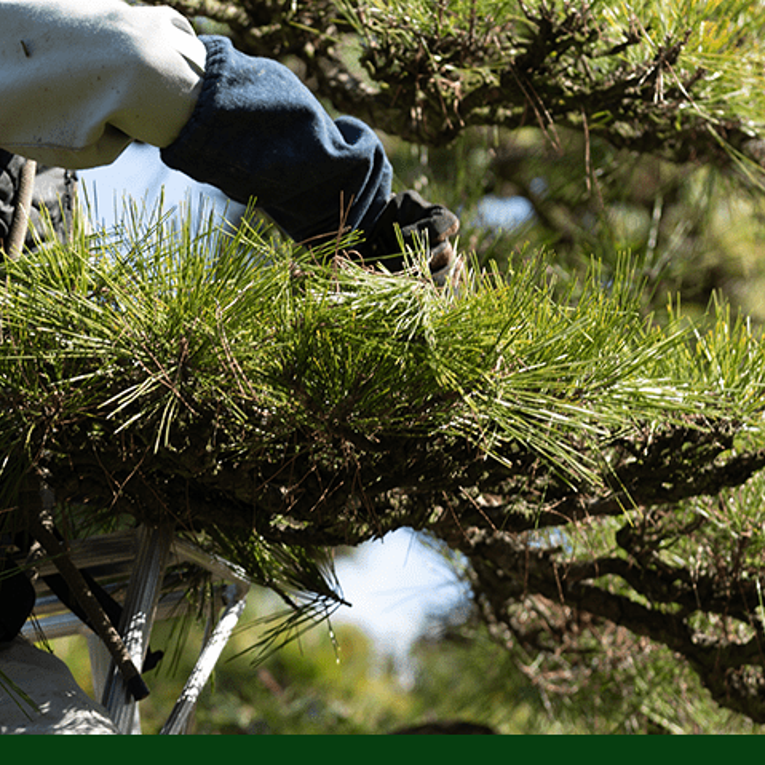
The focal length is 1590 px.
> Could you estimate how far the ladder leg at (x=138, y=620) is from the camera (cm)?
173.3 cm.
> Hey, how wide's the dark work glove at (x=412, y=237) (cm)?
9.1 cm.
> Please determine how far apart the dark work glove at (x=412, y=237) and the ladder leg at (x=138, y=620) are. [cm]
51.1 cm.
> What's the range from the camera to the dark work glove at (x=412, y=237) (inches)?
65.5 in.
